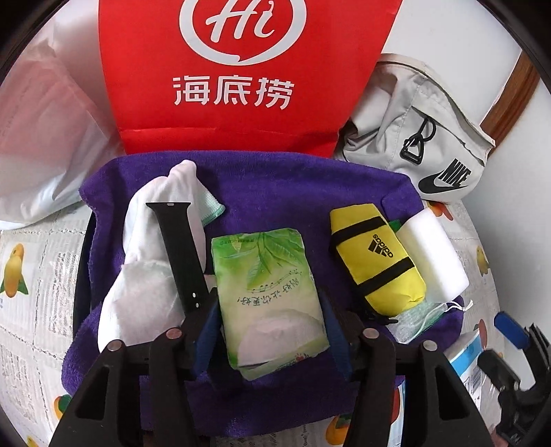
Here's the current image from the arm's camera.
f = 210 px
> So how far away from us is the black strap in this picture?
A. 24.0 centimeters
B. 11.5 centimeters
B
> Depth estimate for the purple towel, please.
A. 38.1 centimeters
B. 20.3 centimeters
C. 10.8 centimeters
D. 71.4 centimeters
B
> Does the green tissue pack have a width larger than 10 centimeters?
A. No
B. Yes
A
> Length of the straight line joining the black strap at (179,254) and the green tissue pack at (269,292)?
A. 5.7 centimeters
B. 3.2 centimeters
A
